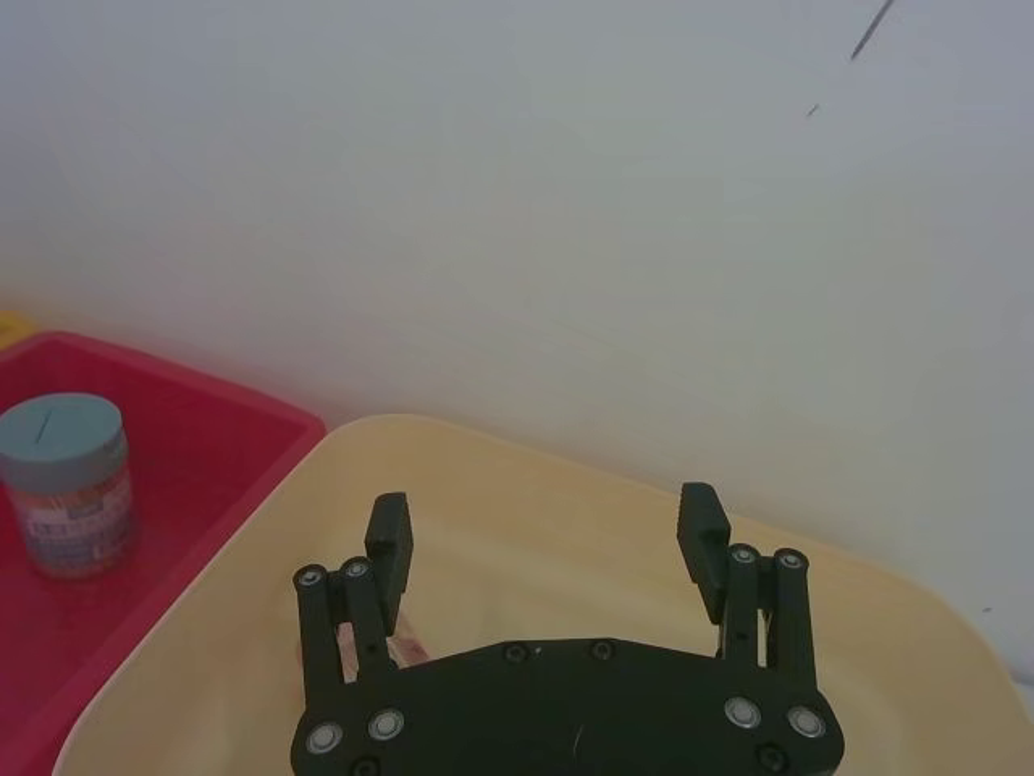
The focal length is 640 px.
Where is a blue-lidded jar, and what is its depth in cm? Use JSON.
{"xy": [62, 440], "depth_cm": 26.6}
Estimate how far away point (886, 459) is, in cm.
33.4
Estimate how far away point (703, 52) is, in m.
0.26
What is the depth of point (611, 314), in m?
0.32
